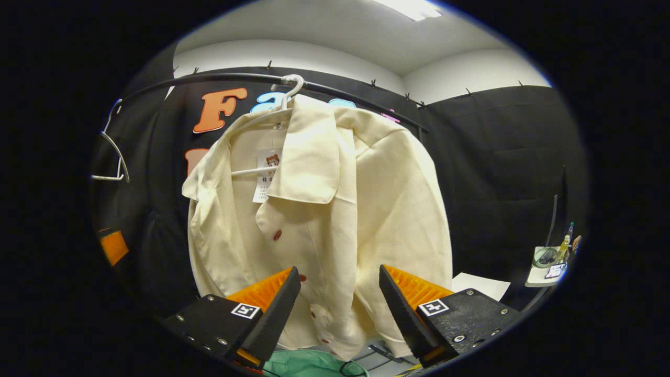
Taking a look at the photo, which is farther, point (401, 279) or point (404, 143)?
point (404, 143)

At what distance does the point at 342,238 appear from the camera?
18.3 centimetres

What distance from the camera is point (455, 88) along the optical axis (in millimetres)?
1290

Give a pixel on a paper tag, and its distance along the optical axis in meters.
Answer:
(266, 175), 0.232 meters

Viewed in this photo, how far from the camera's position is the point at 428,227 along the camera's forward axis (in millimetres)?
161

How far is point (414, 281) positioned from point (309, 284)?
18.2cm

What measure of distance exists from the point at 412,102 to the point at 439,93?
2.642 feet

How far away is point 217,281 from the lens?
0.191m

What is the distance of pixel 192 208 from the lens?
7.64 inches

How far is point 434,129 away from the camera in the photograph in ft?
4.157

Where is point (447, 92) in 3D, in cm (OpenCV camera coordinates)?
(144.2, -146.8, 142.3)

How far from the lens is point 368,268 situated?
191 millimetres

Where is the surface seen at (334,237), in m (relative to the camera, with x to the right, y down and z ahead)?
(-0.002, 0.059, 0.185)

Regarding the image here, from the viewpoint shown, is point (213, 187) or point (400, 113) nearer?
point (213, 187)

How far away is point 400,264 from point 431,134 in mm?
1570

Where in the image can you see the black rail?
(209, 78)

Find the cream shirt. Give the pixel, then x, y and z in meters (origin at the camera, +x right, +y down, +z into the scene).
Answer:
(324, 209), at (-0.013, 0.023, 0.194)

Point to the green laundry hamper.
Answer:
(306, 362)

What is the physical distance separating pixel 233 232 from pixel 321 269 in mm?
153

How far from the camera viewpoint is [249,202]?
239mm

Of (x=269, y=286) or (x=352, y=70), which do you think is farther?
(x=352, y=70)
